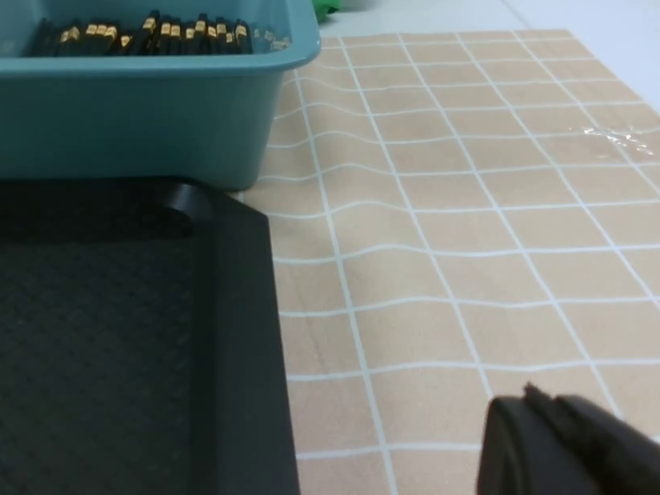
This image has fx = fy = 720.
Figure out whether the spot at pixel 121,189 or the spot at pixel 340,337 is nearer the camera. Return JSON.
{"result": "spot at pixel 340,337"}
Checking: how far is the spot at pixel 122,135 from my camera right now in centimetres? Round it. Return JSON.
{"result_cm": 37}
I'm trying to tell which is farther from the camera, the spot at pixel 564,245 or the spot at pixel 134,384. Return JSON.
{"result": "spot at pixel 564,245"}
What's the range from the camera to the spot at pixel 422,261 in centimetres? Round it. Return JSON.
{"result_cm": 37}
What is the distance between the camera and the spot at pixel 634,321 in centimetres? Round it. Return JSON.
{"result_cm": 34}
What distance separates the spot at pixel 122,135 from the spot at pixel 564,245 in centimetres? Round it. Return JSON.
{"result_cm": 24}
